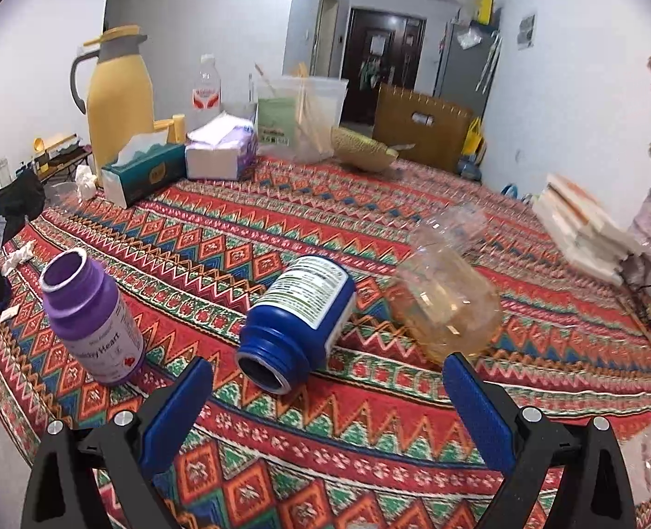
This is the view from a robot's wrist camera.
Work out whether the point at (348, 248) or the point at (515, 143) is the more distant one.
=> The point at (515, 143)
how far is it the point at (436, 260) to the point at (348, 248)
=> About 13.7 cm
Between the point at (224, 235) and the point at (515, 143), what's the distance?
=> About 207.2 cm
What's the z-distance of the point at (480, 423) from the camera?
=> About 7.3 cm
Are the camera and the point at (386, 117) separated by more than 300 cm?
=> Nope
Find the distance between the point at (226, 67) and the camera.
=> About 222.8 cm
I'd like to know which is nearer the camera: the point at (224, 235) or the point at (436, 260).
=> The point at (436, 260)
